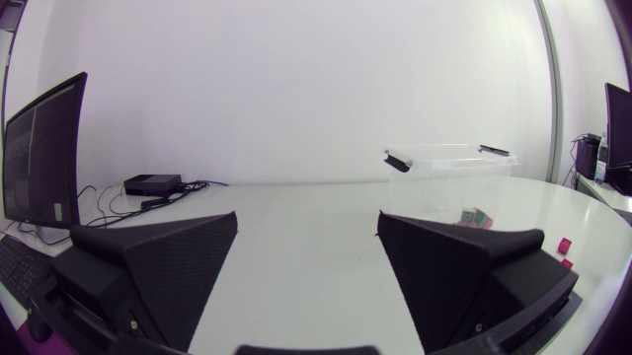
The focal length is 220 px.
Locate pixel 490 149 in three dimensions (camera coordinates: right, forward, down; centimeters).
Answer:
(44.2, 40.6, -2.8)

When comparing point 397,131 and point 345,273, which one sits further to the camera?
point 397,131

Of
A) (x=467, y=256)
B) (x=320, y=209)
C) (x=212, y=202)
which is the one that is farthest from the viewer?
(x=212, y=202)

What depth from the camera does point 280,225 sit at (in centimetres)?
50.9

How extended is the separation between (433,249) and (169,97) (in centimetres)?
95.7

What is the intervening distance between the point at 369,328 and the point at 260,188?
24.58 inches

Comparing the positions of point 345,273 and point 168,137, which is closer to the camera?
point 345,273

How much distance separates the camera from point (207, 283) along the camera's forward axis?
0.072 metres

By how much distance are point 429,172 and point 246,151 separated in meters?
0.633

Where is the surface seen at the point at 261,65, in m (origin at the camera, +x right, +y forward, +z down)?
(-0.160, 0.727, -0.336)

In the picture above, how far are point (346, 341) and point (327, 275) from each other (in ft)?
0.443

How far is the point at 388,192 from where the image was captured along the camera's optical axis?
689 mm

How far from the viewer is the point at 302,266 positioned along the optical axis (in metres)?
0.356

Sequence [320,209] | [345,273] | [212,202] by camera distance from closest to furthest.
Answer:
[345,273] < [320,209] < [212,202]

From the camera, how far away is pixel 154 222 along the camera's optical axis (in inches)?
19.37

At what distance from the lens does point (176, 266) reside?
0.056 meters

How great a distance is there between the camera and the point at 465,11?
0.630m

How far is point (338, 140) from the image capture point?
30.73 inches

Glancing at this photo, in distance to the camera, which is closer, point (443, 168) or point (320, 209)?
point (443, 168)

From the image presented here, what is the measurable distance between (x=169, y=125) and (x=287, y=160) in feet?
1.674

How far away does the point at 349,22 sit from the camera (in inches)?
26.84

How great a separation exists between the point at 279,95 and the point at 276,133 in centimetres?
13.6

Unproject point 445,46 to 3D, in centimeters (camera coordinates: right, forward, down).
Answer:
(55.4, 68.1, -45.5)
